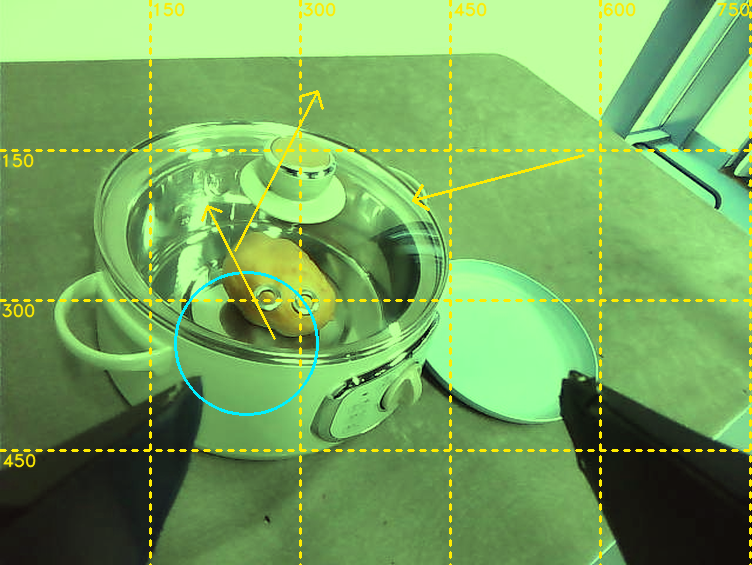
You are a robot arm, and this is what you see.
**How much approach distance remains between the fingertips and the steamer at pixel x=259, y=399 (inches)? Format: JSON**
{"value_in": 6.2}

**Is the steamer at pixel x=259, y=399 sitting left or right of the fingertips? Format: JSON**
{"value": "left"}

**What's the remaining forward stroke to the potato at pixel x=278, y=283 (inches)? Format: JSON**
{"value_in": 9.6}

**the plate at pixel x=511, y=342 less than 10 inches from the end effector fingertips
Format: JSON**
{"value": false}

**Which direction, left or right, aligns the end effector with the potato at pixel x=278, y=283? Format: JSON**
{"value": "left"}

